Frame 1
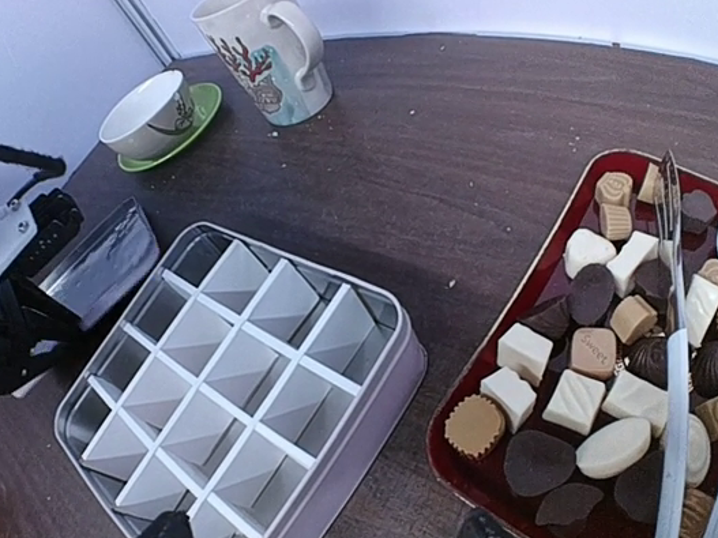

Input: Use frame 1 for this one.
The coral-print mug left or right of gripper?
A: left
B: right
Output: A: left
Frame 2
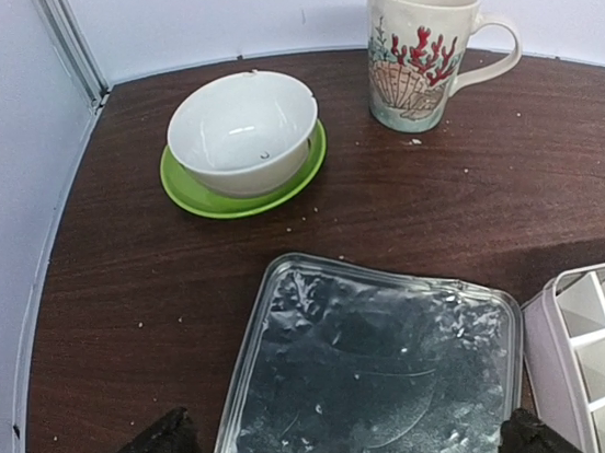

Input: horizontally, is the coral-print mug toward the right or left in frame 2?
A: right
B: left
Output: A: right
